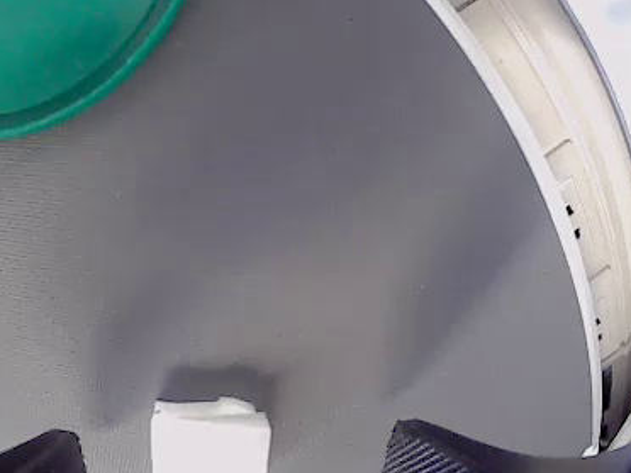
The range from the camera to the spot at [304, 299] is 100 millimeters.
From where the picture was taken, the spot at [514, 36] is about 204 millimeters away.
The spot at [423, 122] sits 107 millimeters from the camera.
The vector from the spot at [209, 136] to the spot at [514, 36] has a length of 190 millimeters.
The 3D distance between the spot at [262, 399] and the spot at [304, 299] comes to 24 millimeters.
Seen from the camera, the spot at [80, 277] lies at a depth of 89 millimeters.
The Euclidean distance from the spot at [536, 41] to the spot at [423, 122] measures 152 millimeters.
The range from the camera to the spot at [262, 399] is 98 millimeters.
